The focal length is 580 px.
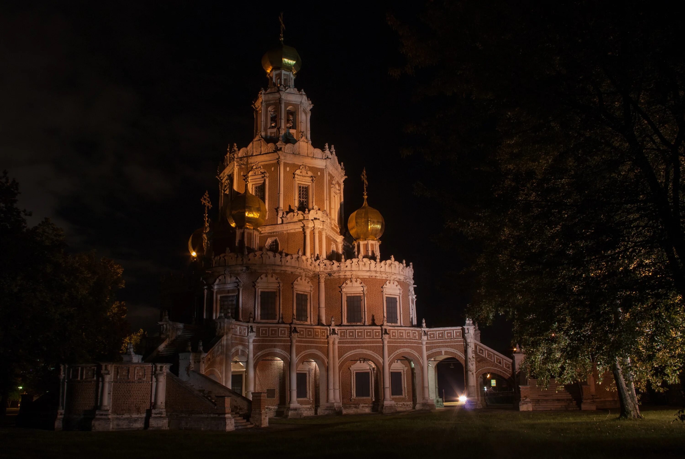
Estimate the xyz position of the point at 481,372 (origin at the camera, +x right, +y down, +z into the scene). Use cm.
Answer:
(892, 916, 3741)

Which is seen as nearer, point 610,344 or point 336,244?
point 610,344

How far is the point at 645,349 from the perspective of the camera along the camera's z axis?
17.2 meters

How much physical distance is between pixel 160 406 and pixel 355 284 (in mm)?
18050

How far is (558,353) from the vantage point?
19.2 metres

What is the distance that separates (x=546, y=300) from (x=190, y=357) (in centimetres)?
1851

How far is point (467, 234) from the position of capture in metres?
18.3

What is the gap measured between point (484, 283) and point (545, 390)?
20.6 meters

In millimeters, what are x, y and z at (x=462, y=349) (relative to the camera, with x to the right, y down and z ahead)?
(7834, 7819, 38219)

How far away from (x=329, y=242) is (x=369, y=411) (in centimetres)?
1201

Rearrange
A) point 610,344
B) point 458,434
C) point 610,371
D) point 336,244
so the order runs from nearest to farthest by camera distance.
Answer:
1. point 610,344
2. point 458,434
3. point 610,371
4. point 336,244

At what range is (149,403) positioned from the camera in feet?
77.3

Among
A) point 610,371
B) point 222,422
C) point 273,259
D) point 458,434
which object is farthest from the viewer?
point 273,259

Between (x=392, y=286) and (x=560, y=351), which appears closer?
(x=560, y=351)

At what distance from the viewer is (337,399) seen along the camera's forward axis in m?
35.9

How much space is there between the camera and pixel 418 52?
14.8m

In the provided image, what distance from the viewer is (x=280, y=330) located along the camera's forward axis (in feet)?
115

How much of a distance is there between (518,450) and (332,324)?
23.7 meters

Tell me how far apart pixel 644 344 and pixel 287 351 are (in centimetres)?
2168

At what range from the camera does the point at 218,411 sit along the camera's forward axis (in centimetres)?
2316

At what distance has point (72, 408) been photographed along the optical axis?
23.4 m

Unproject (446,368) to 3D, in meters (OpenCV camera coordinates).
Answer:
(11.02, 14.74, 62.19)

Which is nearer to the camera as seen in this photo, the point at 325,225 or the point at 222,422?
the point at 222,422
